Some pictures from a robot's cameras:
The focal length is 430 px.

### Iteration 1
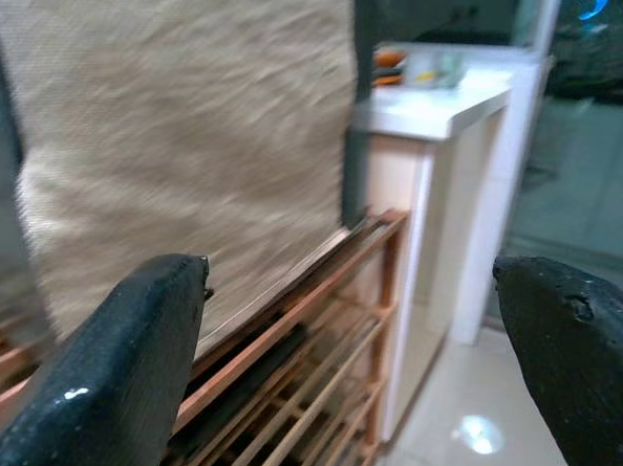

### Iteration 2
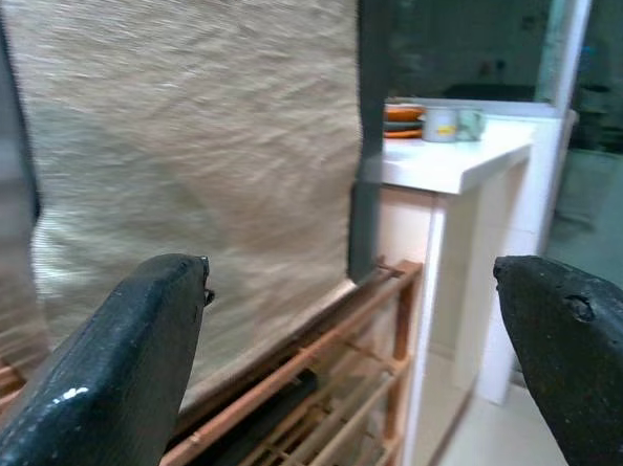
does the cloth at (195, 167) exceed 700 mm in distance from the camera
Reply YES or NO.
NO
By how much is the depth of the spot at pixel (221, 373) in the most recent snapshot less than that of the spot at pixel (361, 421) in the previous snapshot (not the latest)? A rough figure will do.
417 mm
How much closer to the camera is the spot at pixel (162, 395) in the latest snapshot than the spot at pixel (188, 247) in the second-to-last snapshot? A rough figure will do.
226 mm
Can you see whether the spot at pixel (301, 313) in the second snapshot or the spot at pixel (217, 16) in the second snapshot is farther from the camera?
the spot at pixel (301, 313) in the second snapshot
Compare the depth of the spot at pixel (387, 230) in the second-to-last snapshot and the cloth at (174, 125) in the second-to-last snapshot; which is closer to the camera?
the cloth at (174, 125) in the second-to-last snapshot
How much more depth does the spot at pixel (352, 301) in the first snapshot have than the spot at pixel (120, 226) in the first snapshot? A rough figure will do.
roughly 449 mm
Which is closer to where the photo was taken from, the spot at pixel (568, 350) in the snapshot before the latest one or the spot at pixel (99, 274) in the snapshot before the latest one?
the spot at pixel (568, 350) in the snapshot before the latest one
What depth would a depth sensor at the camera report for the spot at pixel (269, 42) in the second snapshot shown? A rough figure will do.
roughly 331 mm
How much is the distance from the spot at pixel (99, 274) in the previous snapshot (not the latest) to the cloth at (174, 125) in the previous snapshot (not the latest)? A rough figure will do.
roughly 102 mm
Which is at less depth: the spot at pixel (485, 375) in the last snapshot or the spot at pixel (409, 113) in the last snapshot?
the spot at pixel (409, 113) in the last snapshot
